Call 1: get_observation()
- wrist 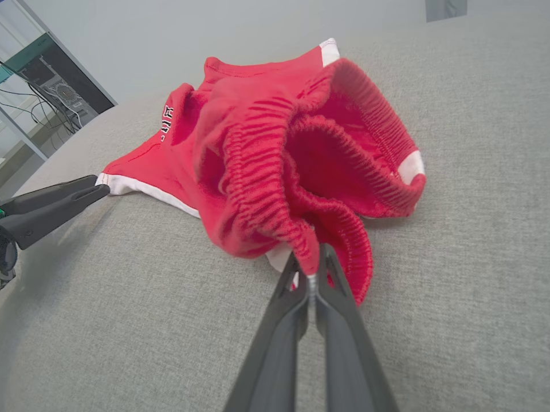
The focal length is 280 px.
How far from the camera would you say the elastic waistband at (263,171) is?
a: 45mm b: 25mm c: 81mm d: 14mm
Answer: c
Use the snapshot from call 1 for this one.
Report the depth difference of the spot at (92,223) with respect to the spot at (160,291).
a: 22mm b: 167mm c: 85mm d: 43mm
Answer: c
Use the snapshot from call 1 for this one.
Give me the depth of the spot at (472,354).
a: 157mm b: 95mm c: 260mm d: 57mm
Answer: b
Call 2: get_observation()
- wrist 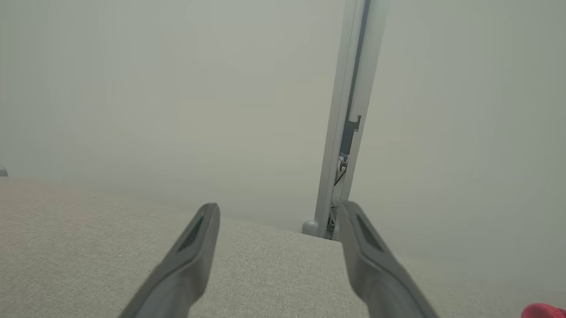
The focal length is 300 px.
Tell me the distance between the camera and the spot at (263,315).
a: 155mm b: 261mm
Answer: b
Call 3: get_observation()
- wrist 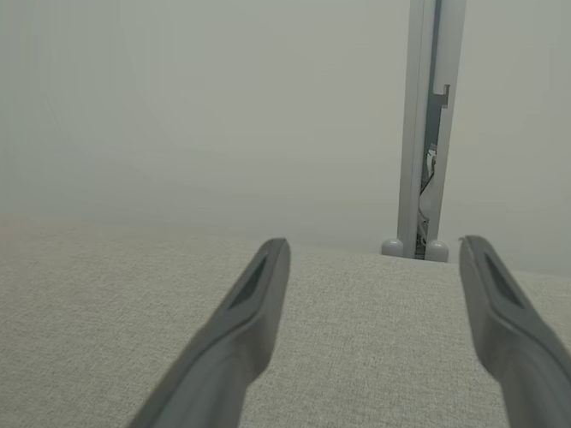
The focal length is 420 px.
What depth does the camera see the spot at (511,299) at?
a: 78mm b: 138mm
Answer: a
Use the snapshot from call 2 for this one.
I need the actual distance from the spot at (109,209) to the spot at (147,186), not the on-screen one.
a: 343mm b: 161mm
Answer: a
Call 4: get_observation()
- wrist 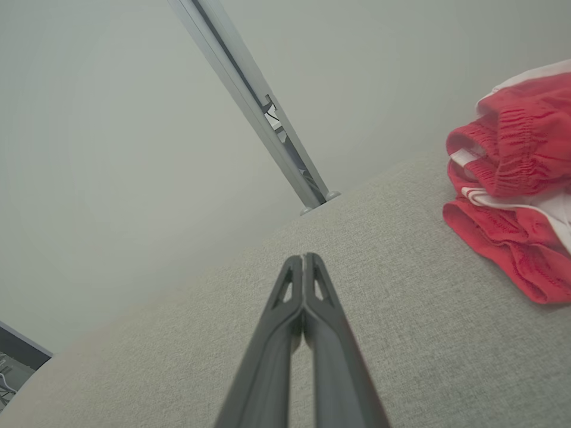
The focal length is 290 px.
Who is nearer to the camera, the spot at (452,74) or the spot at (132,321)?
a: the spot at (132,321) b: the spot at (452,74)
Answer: a
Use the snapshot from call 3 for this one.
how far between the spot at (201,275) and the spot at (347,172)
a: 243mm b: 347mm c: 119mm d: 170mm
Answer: b
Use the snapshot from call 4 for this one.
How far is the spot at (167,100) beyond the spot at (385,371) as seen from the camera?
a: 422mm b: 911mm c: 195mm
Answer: a
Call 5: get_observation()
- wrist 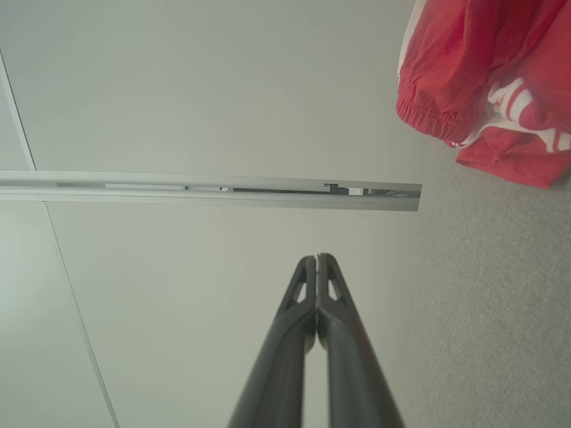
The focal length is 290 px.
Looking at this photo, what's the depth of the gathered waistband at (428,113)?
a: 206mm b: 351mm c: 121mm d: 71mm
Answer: a
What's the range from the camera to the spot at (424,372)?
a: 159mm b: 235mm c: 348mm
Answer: c
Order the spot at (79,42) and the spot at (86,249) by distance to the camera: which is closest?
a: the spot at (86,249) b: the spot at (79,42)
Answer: b
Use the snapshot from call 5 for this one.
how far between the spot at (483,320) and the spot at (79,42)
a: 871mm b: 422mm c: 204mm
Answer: a
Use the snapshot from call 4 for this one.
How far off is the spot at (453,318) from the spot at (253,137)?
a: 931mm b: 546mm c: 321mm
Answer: b
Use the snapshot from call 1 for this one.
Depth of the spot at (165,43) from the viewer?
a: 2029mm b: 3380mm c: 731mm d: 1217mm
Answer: c
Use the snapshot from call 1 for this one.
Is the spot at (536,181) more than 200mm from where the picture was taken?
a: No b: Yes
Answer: a
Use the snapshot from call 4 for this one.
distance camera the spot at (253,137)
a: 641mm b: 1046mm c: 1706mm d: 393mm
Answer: a
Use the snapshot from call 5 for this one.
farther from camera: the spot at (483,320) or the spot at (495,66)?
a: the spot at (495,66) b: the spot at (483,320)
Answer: b
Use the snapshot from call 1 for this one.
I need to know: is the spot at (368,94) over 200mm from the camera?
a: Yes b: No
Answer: b
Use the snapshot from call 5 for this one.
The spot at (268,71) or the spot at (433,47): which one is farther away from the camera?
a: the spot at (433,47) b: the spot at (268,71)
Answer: b
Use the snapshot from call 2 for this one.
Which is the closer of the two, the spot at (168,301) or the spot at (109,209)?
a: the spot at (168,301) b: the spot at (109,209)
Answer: a
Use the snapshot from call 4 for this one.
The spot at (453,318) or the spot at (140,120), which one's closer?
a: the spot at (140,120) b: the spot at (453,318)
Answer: b
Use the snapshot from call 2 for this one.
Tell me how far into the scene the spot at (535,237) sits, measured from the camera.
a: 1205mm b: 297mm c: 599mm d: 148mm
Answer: c
